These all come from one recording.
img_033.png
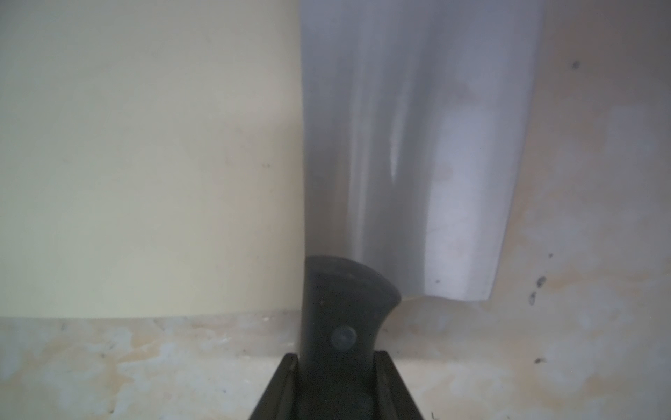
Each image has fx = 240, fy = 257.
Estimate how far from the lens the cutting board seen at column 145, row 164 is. 7.5 cm.
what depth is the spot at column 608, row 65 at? 7.0 cm.
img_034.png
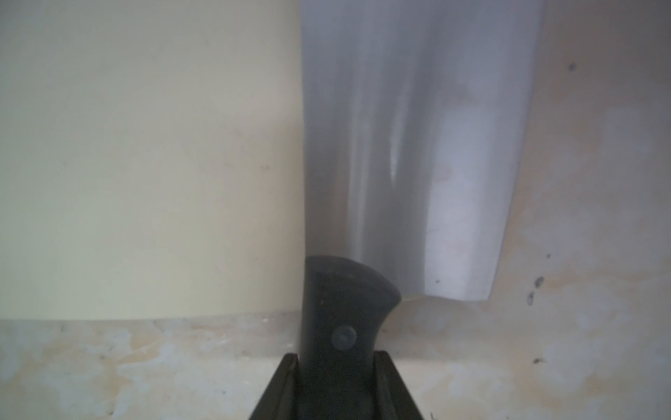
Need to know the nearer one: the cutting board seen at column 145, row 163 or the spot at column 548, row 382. The cutting board seen at column 145, row 163.
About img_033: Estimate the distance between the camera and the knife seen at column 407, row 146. 7.7 cm.
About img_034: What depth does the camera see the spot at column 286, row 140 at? 7.4 cm.
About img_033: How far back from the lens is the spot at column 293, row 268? 8.5 cm.
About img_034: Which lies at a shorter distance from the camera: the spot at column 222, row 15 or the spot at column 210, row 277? The spot at column 222, row 15.
